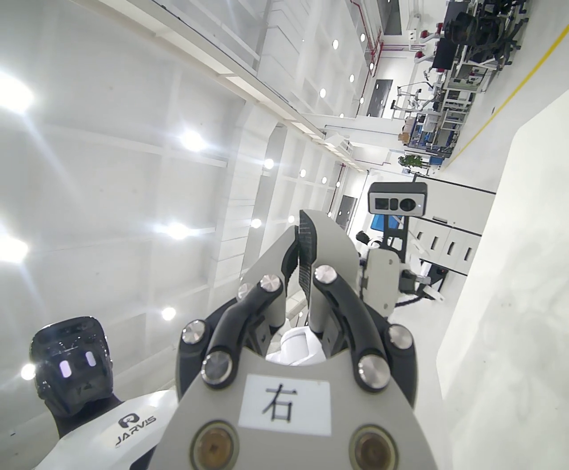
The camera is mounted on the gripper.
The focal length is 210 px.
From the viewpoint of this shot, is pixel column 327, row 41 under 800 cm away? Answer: Yep
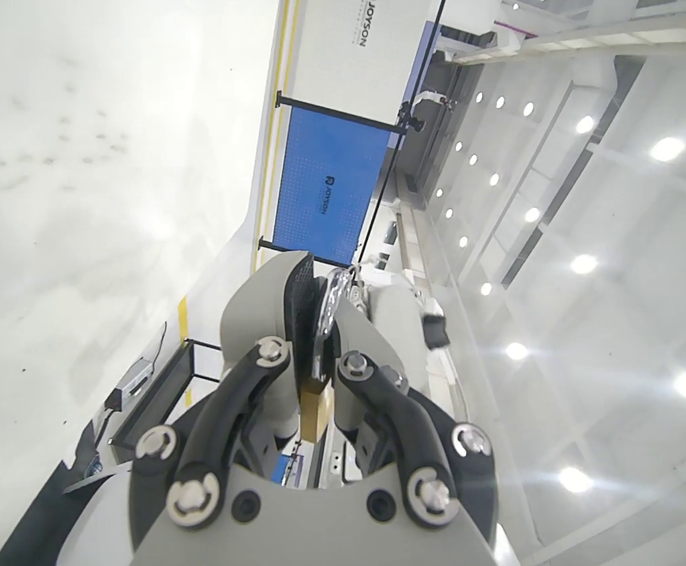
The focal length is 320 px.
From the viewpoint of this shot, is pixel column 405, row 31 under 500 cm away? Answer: Yep
